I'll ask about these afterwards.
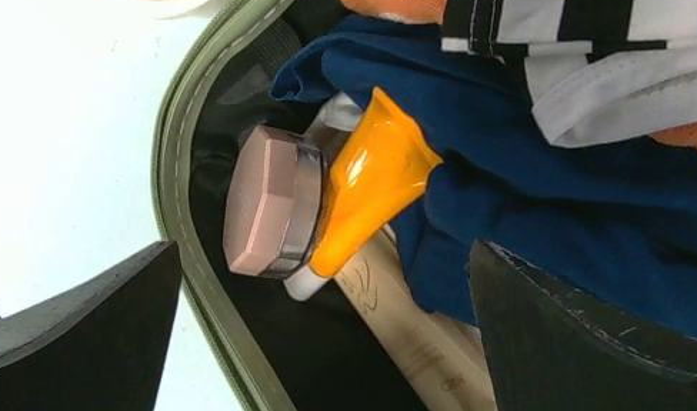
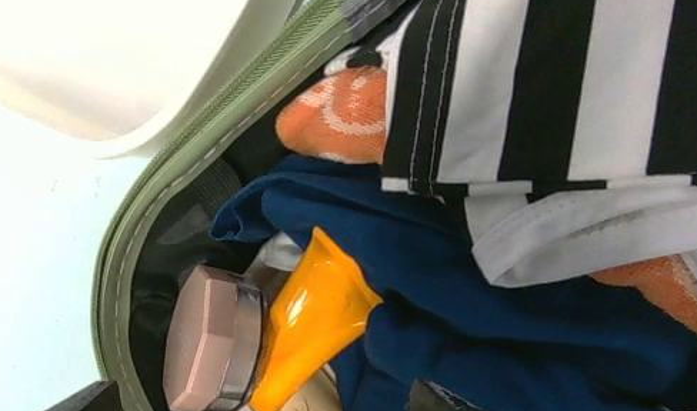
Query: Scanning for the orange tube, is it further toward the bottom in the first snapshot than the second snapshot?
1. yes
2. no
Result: 2
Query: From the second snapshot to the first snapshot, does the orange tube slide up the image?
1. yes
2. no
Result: 1
